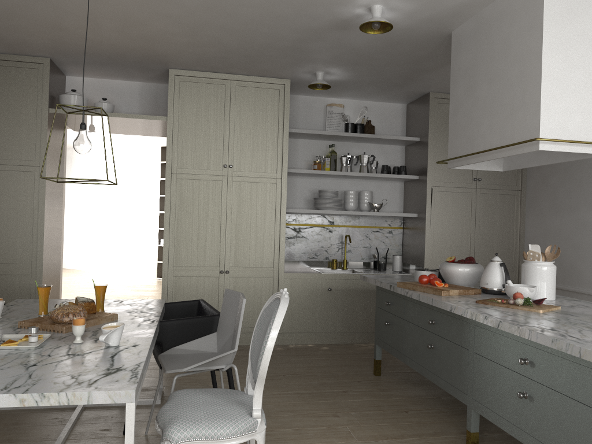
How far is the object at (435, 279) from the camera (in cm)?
303.5
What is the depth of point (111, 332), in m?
1.987
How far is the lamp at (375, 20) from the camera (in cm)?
300.5
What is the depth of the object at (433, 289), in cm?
303.4
